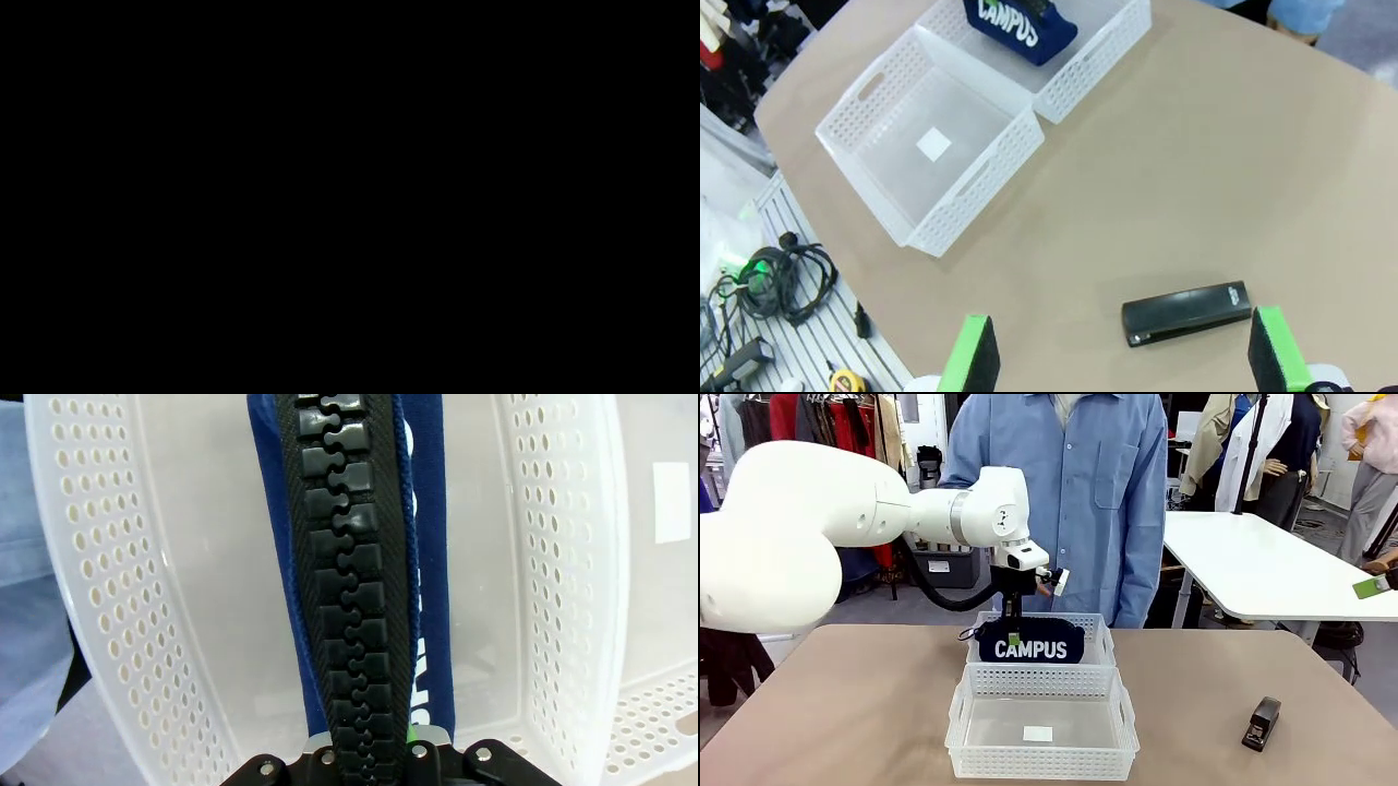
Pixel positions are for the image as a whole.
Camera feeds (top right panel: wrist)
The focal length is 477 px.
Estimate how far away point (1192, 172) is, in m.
0.507
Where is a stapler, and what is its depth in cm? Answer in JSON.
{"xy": [1186, 313], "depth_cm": 40.2}
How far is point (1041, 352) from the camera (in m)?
0.457
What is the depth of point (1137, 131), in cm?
54.7
